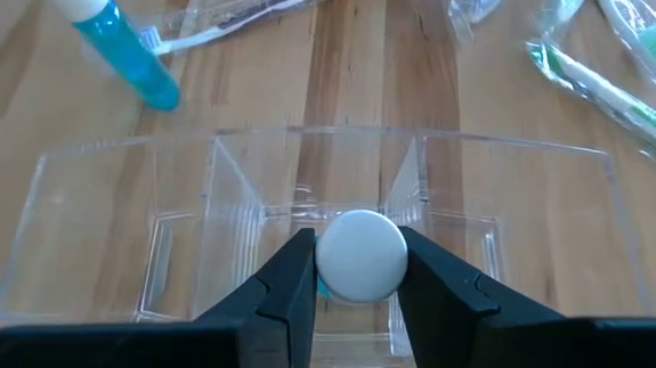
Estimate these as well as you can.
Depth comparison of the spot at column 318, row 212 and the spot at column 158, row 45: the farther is the spot at column 158, row 45.
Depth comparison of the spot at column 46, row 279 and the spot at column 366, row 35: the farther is the spot at column 366, row 35.
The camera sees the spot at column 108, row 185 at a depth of 187mm.
